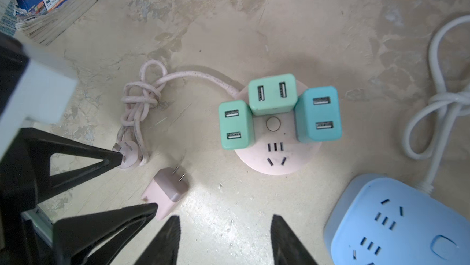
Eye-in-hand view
**Question:** If a spotlight sweeping sideways lit the blue power strip @ (406, 234) first and then the plug @ (166, 189), which way was it moving, left or right?
(A) left
(B) right
**Answer:** A

**Question:** Horizontally speaking, is the plug @ (166, 189) between the blue power strip @ (406, 234) and the left edge of the image?
(A) yes
(B) no
**Answer:** A

